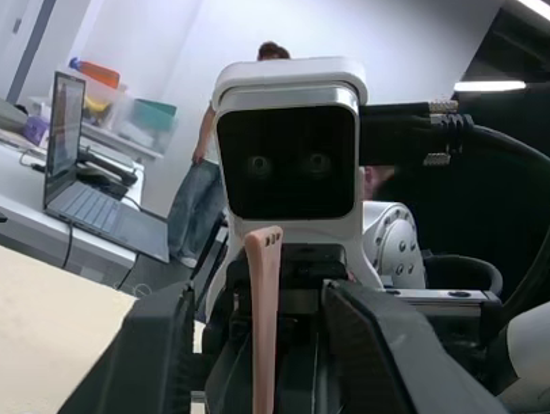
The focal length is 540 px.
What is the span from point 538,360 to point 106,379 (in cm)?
26.9

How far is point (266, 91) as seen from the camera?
0.510ft

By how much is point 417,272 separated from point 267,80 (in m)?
0.146

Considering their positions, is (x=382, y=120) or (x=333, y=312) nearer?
(x=333, y=312)

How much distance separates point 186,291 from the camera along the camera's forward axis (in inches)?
3.45

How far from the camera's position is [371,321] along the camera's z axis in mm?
79

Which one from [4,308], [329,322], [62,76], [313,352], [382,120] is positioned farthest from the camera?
[62,76]

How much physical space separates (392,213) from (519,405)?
0.136 metres

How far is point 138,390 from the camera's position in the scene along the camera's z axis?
2.52 inches

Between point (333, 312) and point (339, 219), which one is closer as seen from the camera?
point (333, 312)

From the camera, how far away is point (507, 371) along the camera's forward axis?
0.288m

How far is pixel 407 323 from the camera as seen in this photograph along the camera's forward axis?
0.079 meters

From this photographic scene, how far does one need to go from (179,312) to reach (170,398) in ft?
0.056

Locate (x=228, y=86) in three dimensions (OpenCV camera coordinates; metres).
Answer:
(-0.014, -0.035, 0.158)

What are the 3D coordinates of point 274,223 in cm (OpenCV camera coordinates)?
(-0.1, 0.5, 17.4)

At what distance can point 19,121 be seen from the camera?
47.91 inches

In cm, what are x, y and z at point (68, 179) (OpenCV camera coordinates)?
(-39.3, -5.2, 98.7)

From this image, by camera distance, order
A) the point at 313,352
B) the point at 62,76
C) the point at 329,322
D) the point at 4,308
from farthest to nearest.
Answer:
the point at 62,76
the point at 4,308
the point at 313,352
the point at 329,322

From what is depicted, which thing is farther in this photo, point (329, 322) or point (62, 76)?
point (62, 76)

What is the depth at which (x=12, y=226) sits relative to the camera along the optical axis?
80.7cm

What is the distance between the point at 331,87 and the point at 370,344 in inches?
3.69

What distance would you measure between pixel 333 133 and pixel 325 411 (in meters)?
0.078

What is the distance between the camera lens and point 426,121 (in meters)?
0.167
